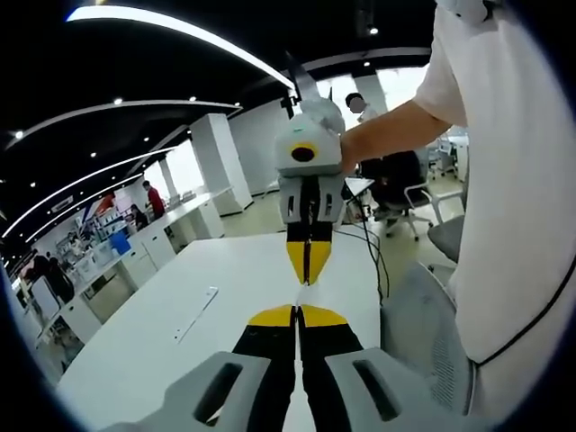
viewer distance to the spot at pixel (413, 220) (cm)	193
the spot at pixel (413, 220) / the spot at pixel (423, 204) distance (cm)	44
the spot at pixel (130, 241) z distance from camera (cm)	213
distance from the spot at pixel (220, 210) to the spot at pixel (151, 106) (cm)	288
depth to the spot at pixel (220, 210) (cm)	436
the spot at pixel (233, 120) depth (cm)	446
distance between the spot at pixel (337, 200) and the spot at pixel (130, 241) (cm)	324
